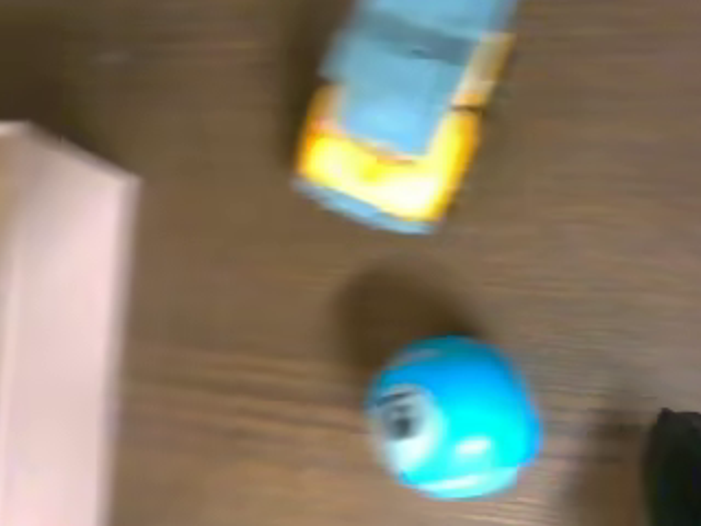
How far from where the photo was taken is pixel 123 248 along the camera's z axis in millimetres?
327

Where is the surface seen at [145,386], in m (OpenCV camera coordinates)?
(-0.096, 0.058, 0.324)

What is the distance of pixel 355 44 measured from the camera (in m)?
0.253

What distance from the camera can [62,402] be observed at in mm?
269

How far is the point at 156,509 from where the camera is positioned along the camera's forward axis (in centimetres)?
32.0

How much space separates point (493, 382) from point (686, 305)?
9.9cm

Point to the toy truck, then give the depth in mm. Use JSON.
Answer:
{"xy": [410, 79], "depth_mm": 253}

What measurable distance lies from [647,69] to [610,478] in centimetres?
16.9

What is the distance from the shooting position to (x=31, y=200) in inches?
9.28

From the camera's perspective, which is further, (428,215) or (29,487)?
(428,215)

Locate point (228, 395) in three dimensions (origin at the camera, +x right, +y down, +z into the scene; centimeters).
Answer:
(-5.6, 6.0, 32.1)

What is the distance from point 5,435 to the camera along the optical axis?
22.5 cm

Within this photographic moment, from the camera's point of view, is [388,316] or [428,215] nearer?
[428,215]

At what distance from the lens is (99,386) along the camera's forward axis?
1.018ft

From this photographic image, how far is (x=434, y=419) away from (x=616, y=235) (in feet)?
0.389

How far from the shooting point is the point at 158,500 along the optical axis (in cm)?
32.0

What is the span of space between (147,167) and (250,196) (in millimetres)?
53

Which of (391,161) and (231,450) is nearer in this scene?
(391,161)
